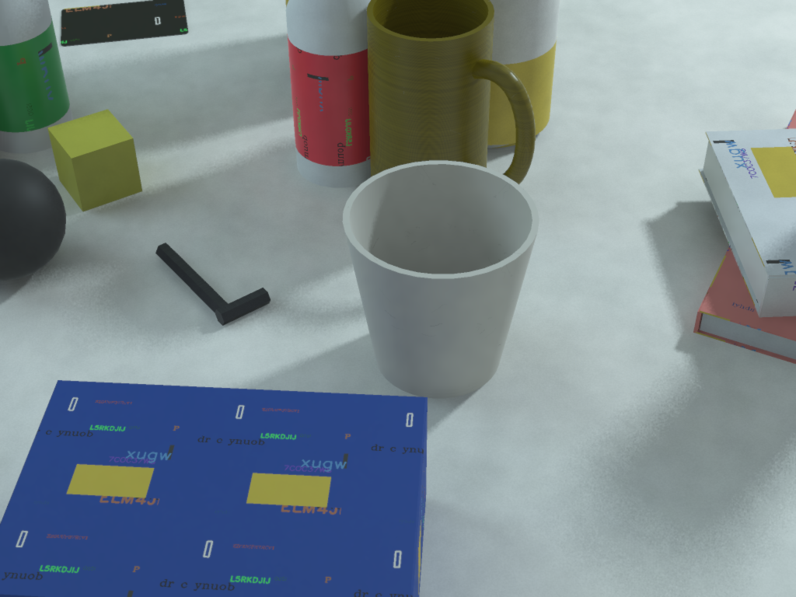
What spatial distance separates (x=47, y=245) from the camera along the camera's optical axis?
614 millimetres

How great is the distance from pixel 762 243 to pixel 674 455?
0.12m

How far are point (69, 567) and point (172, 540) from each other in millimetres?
36

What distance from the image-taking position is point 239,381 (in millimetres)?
580

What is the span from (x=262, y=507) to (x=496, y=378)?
0.565 feet

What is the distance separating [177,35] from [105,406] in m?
0.42

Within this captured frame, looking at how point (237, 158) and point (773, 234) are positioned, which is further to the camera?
point (237, 158)

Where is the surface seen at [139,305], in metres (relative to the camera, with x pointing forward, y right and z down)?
(0.621, -0.132, 0.004)

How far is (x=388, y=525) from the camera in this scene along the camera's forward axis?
1.427 ft

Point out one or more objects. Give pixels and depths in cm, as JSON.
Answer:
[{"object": "cup", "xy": [439, 236], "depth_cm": 58.9}, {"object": "hex key", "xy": [208, 293], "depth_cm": 61.6}]

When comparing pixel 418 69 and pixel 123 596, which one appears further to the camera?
pixel 418 69

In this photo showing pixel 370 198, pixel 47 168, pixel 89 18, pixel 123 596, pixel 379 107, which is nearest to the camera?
pixel 123 596

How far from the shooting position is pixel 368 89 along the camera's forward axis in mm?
664

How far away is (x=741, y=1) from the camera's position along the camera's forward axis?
868mm

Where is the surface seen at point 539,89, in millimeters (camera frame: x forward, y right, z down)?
(707, 82, -121)

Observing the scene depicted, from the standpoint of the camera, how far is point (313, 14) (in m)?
0.63

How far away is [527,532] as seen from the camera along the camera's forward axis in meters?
0.51

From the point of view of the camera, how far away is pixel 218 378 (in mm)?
581
